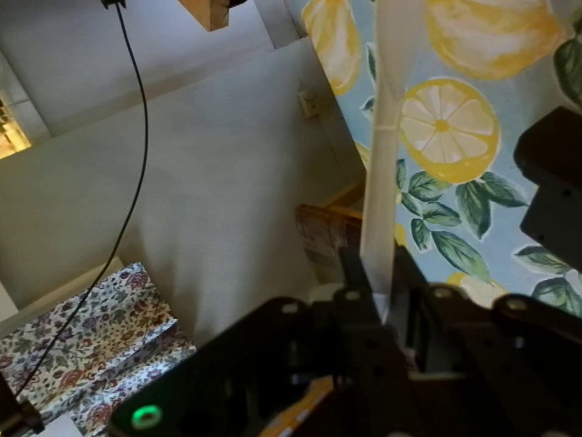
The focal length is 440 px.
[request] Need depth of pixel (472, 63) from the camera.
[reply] Approximately 26.2 centimeters.
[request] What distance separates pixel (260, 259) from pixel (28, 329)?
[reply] Roughly 65.1 centimeters in a straight line.
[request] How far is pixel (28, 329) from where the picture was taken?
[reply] 108.6 centimeters.
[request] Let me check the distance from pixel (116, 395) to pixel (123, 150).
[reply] Just about 65.3 centimeters.
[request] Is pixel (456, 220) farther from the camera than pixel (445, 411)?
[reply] Yes
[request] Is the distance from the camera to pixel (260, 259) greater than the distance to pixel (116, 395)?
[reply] Yes
